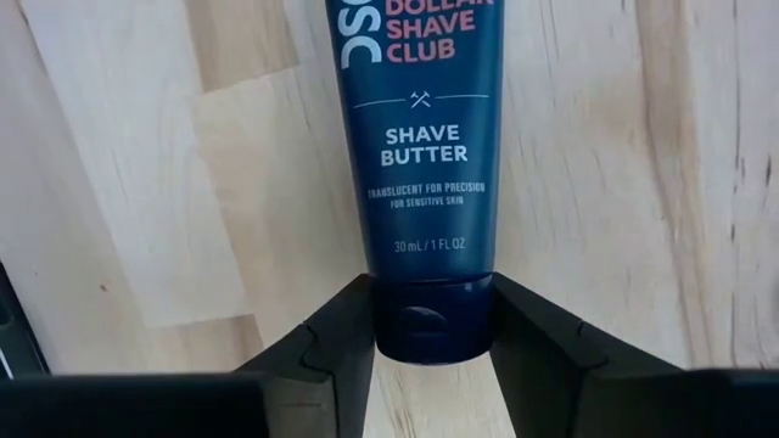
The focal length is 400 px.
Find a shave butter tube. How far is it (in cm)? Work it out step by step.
Location: (418, 48)
Opposite edges: (354, 182), (497, 182)
Span in the image = 497 - 354 = 143 px
Actual span ≈ 3.1 cm
Depth = focal length * actual span / span in the image = 400 * 3.1 / 143 = 8.7 cm
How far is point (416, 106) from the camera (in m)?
0.081
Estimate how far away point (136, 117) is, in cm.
11.7
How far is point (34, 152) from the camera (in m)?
0.126
